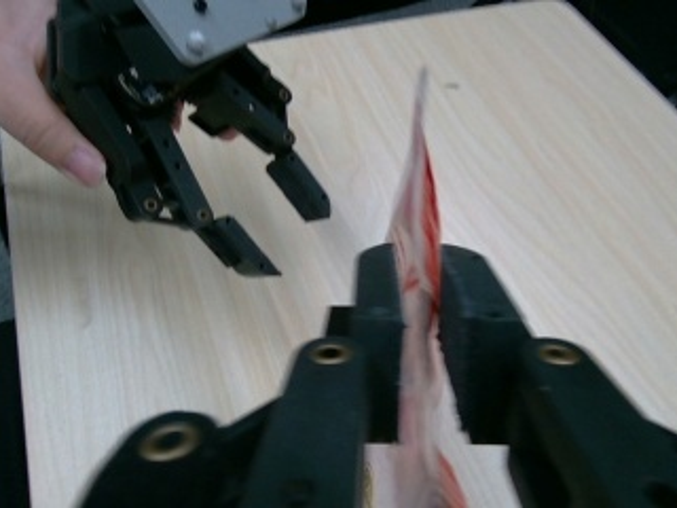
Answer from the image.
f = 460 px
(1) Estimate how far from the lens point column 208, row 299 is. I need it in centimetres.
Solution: The camera is 31.3 cm from point column 208, row 299.
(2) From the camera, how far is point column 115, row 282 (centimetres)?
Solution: Looks like 31.6 cm.
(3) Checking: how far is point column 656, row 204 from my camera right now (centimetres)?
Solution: Estimated at 37.6 cm.
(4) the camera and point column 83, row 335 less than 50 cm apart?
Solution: Yes
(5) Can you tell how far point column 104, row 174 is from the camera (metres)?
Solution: 0.198 m from the camera.
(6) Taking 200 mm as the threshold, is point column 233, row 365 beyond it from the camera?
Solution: Yes
